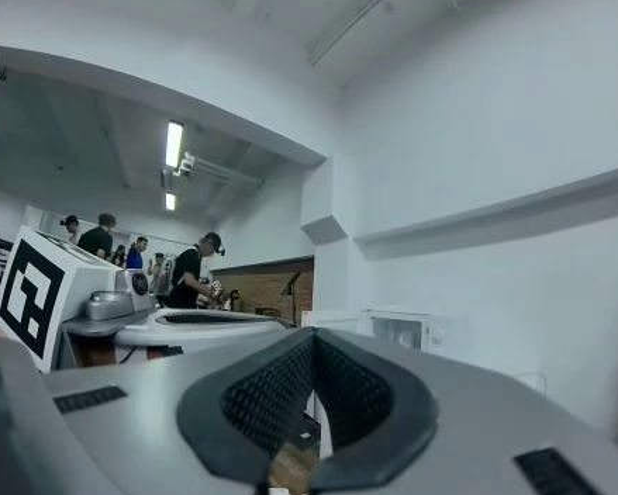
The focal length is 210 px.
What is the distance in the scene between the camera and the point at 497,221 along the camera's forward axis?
2.737 feet

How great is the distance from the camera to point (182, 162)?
9.550ft

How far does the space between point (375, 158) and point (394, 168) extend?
8.61 inches

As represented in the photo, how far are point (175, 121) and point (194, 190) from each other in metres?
2.317

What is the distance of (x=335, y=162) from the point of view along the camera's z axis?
1537mm

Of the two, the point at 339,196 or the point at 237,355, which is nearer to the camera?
the point at 237,355

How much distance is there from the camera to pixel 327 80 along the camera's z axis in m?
1.753

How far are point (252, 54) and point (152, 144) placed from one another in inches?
127.39

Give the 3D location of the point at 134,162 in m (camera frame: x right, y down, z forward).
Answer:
(-3.975, -1.819, 3.831)

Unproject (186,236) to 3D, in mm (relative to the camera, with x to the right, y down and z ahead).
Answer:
(-3436, -248, 5547)

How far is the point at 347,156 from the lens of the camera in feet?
5.371

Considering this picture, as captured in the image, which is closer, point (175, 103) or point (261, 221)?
point (175, 103)

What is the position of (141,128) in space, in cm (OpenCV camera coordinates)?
(-298.2, -200.2, 285.9)

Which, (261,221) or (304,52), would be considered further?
(261,221)

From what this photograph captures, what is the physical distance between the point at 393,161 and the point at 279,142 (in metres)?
0.832

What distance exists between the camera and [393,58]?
133.6 centimetres

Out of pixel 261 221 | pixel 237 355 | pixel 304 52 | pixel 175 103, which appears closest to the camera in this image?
pixel 237 355

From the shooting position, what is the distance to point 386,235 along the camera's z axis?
1.354 metres

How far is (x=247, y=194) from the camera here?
419.0 centimetres

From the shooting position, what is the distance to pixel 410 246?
126.1 cm

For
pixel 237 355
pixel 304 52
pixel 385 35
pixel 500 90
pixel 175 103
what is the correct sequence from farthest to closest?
pixel 304 52, pixel 385 35, pixel 175 103, pixel 500 90, pixel 237 355

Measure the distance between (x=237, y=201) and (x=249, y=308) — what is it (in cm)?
252.3

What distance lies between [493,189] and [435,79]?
0.893 m
